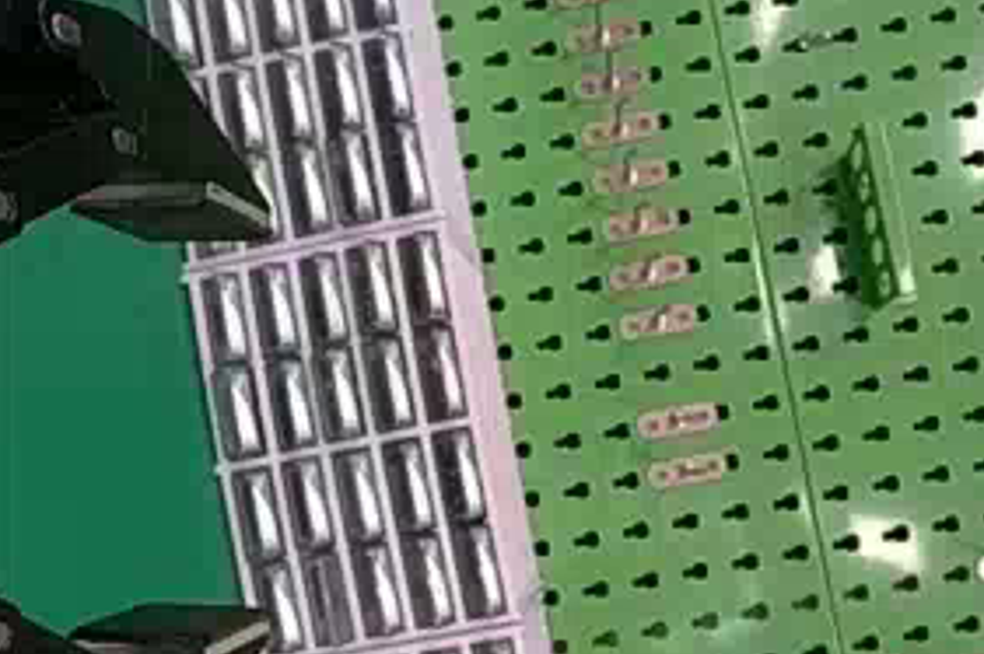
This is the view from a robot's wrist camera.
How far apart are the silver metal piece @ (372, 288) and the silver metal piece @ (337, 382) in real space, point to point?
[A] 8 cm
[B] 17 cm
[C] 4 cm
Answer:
A
